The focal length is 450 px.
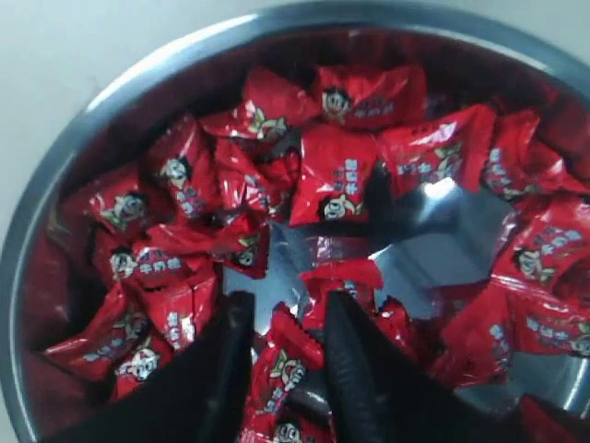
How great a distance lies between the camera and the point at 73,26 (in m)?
0.170

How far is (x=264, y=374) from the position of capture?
16.6 centimetres

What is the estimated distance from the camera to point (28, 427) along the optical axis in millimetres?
157

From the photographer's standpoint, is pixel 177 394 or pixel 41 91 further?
pixel 41 91

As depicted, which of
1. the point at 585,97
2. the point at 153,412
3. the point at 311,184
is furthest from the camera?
the point at 311,184

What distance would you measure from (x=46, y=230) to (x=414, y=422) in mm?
132

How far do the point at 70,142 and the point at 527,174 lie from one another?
0.146 m

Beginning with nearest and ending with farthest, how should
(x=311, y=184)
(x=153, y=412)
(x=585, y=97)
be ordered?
(x=153, y=412) < (x=585, y=97) < (x=311, y=184)

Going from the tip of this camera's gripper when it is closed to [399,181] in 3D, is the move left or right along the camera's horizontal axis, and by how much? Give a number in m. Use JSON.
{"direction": "right", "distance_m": 0.037}

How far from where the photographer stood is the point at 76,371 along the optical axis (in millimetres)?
172

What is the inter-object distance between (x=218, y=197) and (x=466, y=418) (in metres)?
0.112

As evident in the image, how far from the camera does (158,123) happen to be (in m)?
0.156

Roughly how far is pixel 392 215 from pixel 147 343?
0.105m

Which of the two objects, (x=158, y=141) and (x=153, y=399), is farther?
(x=158, y=141)

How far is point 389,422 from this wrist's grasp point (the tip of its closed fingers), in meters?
0.045

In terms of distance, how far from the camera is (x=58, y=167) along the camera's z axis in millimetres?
143

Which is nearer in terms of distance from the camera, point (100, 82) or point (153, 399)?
point (153, 399)

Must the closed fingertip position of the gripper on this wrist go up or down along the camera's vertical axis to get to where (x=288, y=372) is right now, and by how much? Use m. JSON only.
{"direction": "down", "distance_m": 0.030}

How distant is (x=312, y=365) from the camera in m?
0.171

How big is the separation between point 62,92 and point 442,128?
14.0cm

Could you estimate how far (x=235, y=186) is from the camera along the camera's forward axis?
156mm

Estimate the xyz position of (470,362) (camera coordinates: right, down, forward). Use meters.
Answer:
(0.062, 0.056, 0.161)

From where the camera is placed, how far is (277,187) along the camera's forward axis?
0.154m

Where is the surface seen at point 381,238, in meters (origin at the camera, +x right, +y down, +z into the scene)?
(0.034, 0.014, 0.177)

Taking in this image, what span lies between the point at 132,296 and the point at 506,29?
0.488 ft

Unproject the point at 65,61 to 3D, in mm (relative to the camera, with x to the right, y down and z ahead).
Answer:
(-86, -53, 172)

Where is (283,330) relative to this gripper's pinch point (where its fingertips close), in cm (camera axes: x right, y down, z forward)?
(-0.3, 1.6, 5.1)
